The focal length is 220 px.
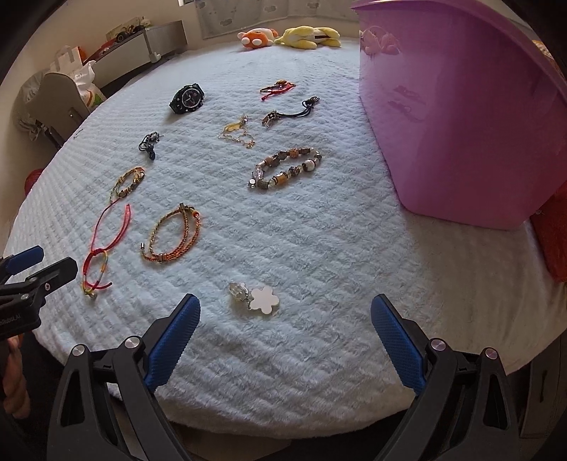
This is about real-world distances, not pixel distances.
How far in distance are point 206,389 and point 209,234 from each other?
12.6 centimetres

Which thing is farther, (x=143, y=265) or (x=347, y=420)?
(x=143, y=265)

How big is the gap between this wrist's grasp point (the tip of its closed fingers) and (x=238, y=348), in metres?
0.048

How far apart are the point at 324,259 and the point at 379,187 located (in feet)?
0.325

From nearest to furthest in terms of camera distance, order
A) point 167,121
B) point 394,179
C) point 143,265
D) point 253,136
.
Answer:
point 143,265, point 394,179, point 253,136, point 167,121

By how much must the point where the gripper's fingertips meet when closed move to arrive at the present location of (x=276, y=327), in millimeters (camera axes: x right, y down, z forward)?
(-7, 21, 11)

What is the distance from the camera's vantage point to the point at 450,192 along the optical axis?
139 mm

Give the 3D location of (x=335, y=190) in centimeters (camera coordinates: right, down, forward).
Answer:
(4.8, -4.9, 19.8)

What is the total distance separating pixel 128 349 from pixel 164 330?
22 millimetres

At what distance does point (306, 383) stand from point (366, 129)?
296 mm

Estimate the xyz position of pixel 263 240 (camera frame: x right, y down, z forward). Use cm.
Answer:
(-1.7, -0.1, 17.5)

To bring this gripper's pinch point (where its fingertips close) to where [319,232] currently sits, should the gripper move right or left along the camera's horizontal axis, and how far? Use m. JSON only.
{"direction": "right", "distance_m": 0.027}

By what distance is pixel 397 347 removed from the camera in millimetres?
80

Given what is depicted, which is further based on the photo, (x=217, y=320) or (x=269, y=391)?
(x=217, y=320)

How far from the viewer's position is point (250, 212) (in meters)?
0.191

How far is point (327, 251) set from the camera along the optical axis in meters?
0.166

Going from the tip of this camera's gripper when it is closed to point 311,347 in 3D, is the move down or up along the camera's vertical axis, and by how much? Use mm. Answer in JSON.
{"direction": "down", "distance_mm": 34}

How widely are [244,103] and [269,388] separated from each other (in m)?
0.383

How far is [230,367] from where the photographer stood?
12.7 centimetres

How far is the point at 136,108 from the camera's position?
40.1cm

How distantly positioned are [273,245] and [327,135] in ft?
0.533

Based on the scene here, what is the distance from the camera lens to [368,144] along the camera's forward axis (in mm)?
235

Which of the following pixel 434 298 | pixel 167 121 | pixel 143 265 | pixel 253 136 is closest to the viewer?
pixel 434 298

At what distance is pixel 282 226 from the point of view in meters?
0.180

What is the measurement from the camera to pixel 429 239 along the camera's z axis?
0.547 feet

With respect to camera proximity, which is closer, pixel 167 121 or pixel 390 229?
pixel 390 229

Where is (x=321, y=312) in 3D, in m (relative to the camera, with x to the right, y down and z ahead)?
(0.025, 0.048, 0.144)
